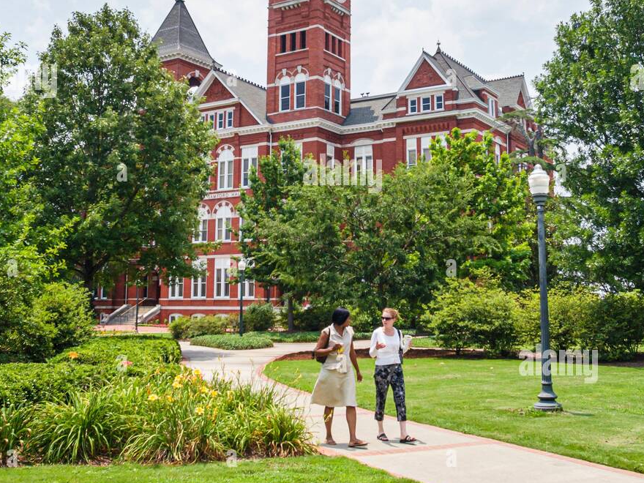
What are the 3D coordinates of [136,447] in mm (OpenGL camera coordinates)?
(-2198, -2438, -8234)

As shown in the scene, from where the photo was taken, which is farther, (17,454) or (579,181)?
(579,181)

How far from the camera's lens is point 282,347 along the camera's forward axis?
95.8 ft

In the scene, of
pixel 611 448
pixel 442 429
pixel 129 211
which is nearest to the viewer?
pixel 611 448

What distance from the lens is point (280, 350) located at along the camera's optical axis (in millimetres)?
27678

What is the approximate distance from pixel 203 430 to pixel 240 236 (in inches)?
1378

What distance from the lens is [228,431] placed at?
8.66 meters

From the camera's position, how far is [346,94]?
51.0 metres

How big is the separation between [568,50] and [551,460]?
19.7 meters

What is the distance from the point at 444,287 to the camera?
25600 millimetres

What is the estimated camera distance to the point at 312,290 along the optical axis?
88.6ft

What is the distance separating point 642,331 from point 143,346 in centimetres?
1568

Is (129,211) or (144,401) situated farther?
(129,211)

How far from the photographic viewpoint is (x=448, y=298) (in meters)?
23.7

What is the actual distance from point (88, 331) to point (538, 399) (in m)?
12.0

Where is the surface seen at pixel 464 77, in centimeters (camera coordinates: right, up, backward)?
(1015, 1166, -4744)

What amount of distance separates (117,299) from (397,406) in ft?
155

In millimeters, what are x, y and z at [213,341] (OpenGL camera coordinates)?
(-4933, -4524, -31211)

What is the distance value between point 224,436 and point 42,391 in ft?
8.76

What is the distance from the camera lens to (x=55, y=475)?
24.2ft

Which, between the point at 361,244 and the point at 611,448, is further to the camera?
the point at 361,244

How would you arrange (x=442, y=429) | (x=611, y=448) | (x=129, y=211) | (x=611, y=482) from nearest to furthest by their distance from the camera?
(x=611, y=482) → (x=611, y=448) → (x=442, y=429) → (x=129, y=211)

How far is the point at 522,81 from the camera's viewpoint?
164 ft
